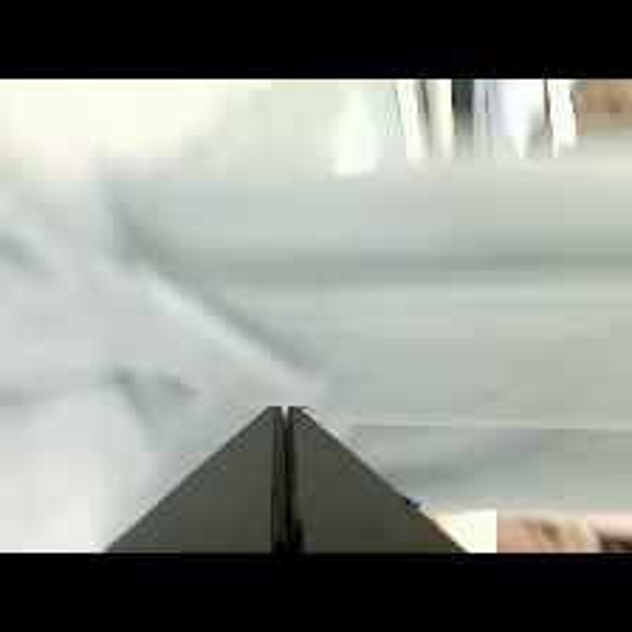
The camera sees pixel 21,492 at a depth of 28.0 centimeters.
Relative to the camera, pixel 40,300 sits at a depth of 28.6 centimeters.
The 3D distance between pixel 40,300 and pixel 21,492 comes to 8.0 centimeters.
